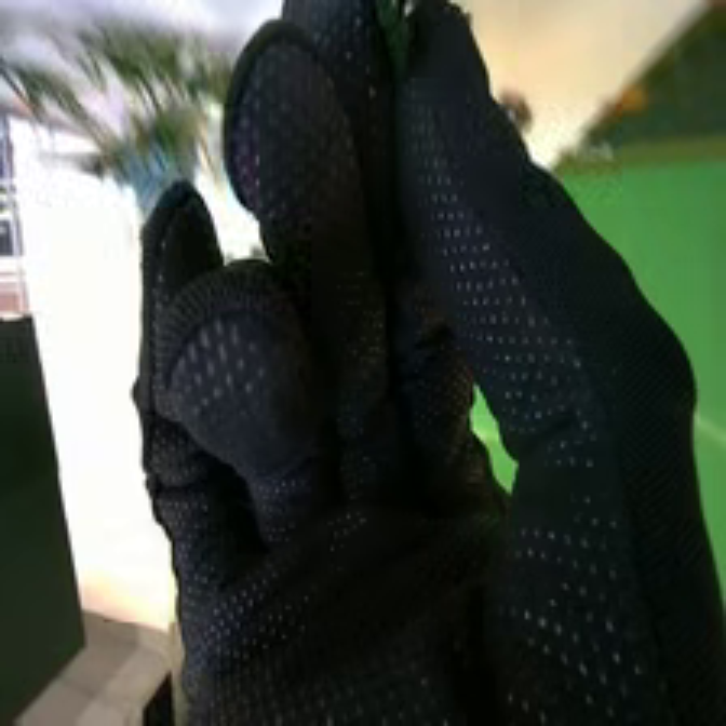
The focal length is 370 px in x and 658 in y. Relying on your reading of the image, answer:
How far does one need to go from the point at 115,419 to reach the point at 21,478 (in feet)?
7.486

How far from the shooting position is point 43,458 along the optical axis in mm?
595

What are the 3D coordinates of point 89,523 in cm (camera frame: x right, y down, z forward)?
(-198.4, 65.6, 259.6)

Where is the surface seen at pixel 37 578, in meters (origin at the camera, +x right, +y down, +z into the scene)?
(-0.535, 0.200, 0.591)

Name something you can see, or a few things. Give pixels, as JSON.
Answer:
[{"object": "green stem", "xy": [390, 24]}]

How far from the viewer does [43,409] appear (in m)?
0.595

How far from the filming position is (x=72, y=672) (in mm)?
2578

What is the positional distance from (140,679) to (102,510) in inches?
29.28

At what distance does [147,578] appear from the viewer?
2581 millimetres

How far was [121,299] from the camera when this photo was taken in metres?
2.436

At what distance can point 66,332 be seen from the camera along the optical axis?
250.0cm

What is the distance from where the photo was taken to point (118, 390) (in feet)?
8.170

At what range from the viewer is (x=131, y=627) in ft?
8.956

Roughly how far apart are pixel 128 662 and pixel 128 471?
33.60 inches

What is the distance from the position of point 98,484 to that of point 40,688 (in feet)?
7.843
